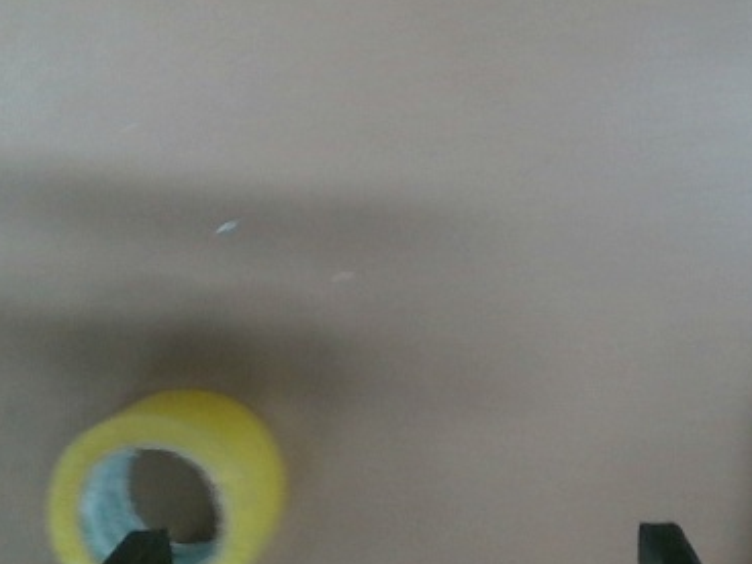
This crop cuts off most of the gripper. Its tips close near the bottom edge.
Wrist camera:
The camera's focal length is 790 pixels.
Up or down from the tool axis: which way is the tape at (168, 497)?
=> It's down in the gripper's frame.
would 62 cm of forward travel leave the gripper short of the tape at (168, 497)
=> No.
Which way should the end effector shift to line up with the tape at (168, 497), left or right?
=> Left for the tape at (168, 497).
